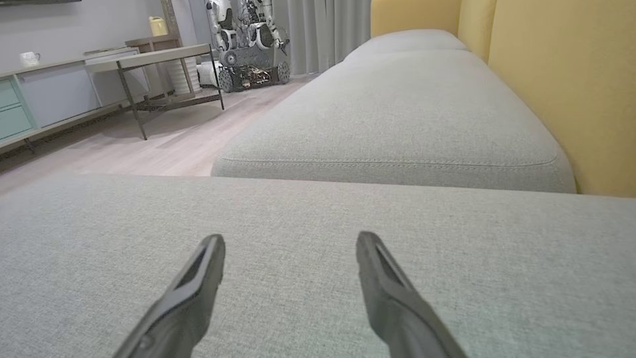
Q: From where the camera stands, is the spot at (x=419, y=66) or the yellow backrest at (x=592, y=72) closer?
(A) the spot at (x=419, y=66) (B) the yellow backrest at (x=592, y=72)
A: B
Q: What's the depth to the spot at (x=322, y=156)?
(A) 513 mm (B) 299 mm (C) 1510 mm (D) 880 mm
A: A
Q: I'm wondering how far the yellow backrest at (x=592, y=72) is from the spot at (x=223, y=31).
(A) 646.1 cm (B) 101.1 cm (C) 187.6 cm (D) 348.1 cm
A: D
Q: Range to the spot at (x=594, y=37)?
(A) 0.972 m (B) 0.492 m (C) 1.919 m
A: B
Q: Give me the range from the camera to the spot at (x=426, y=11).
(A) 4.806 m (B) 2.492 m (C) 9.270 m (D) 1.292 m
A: B
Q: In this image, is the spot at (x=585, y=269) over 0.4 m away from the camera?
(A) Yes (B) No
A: B
